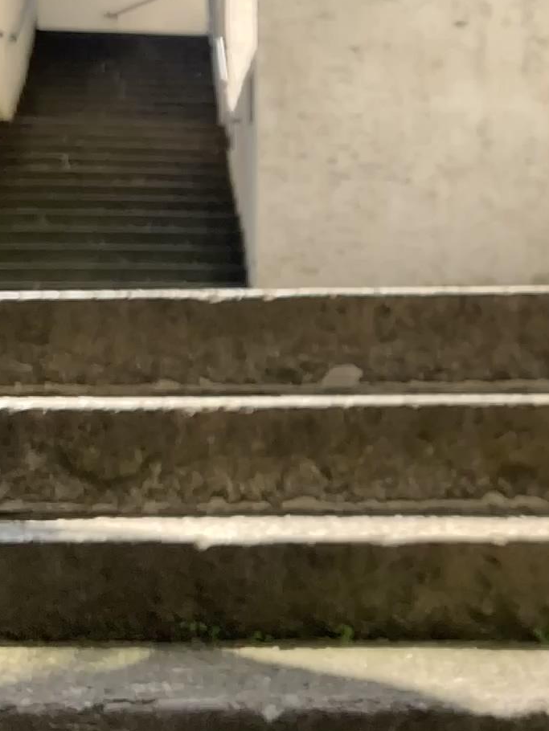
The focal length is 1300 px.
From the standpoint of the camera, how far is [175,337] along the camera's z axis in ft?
7.70

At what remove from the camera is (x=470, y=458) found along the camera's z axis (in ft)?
6.68

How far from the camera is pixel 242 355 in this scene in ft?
7.66

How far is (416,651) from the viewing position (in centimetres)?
171

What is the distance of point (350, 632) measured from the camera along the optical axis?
178 cm

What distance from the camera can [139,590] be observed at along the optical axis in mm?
1806

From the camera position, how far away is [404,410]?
2059mm

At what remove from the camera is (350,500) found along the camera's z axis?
6.67 ft

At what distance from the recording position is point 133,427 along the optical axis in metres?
2.10
